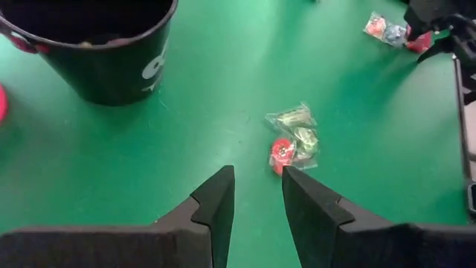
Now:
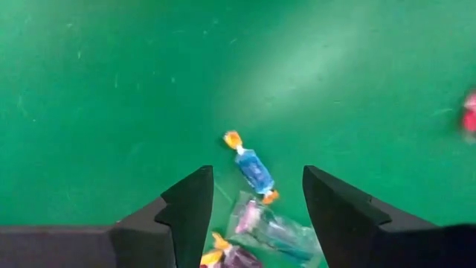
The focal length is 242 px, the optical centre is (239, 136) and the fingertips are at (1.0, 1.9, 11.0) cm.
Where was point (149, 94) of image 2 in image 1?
out of view
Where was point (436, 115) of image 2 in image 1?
[259, 175]
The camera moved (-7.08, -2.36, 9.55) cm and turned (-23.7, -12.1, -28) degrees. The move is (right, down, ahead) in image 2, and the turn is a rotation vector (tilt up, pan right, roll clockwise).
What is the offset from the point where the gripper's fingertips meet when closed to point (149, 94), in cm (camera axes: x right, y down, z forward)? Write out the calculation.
In image 1: out of view, so can't triangulate
Depth ≈ 16.4 cm
Right of the camera = (x − centre x) × depth / focal length = (149 − 239) × 16.4 / 242 = -6.1 cm
Down from the camera = (y − centre y) × depth / focal length = (94 − 136) × 16.4 / 242 = -2.8 cm
Offset = (right, down, depth) − fingertips = (-6.1, -2.8, 16.4) − (1.0, 1.9, 11.0) = (-7.1, -4.7, 5.4) cm
If I closed now, would that point be between the fingertips? no
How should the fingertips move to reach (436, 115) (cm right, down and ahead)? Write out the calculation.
In image 1: (259, 175)
Lens distortion: small
With the camera's turn undone = (259, 175) rotated by (23.7, 12.1, 28) degrees = (314, 95)
Parallax in x = 314 − 436 = -122 px
Pixels from centre = 314 − 239 = 75 px
Depth = (focal length × move right − pixels from centre × move ahead) / parallax = (242 × (-7.08) − 75 × 9.55) / (-122) = (-1713.36 − 716.25) / (-122) = -2429.61 / (-122) = 19.9 cm
Right of the camera ≈ 16.5 cm
Down from the camera ≈ -1.7 cm
Offset = (right, down, depth) − fingertips = (16.5, -1.7, 19.9) − (1.0, 1.9, 11.0) = (15.5, -3.6, 8.9) cm
If I closed now, would that point be between the fingertips? no
